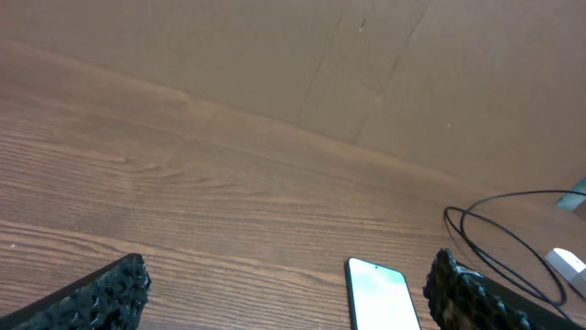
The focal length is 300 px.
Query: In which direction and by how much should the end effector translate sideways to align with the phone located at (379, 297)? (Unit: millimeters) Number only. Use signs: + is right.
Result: 92
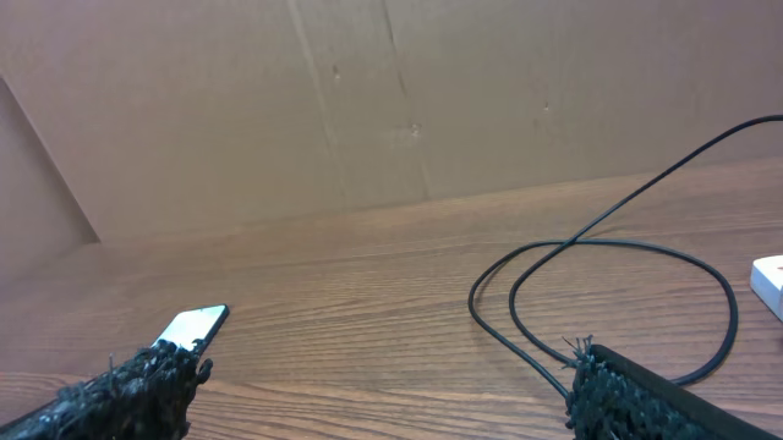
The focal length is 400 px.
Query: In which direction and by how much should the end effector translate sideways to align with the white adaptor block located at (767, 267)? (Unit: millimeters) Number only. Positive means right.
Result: 283
